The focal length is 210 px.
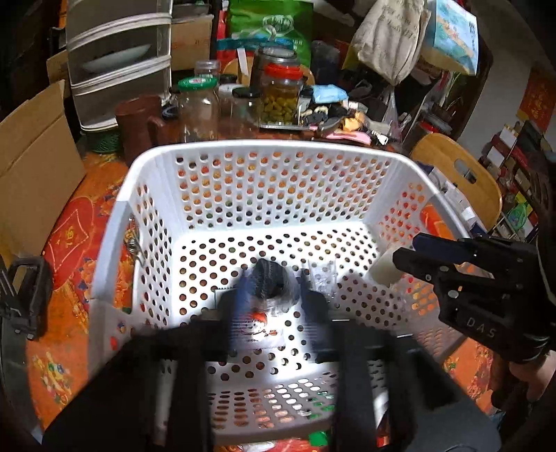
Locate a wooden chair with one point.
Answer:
(459,177)

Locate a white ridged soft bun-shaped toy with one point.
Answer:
(386, 269)

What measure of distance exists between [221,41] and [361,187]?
83.9cm

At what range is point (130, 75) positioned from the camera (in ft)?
0.84

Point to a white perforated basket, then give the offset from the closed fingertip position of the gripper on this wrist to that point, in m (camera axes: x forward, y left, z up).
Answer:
(268, 153), offset (0.064, 0.004, 0.096)

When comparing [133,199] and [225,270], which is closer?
[133,199]

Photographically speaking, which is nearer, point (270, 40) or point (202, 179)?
point (202, 179)

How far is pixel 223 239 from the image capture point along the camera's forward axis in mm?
246

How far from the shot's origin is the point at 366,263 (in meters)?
0.25

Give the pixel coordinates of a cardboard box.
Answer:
(31, 167)

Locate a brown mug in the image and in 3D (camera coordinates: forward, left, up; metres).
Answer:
(139,122), at (0.260, 0.206, 0.149)

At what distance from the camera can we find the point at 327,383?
13.2 cm

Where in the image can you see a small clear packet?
[323,275]

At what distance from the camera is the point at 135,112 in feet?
0.81

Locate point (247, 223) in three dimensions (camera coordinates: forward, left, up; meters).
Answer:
(0.257, 0.030, -0.006)

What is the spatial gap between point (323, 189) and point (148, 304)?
21.3 cm

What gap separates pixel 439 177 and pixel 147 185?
788 mm

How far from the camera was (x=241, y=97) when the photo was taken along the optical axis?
1.103 feet

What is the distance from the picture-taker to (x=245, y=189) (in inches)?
8.64

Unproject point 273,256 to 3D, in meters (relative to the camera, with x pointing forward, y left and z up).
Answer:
(0.242, -0.001, -0.044)

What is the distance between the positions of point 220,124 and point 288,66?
195 mm

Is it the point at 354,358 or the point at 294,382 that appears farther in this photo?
the point at 294,382

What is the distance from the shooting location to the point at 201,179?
0.20 metres
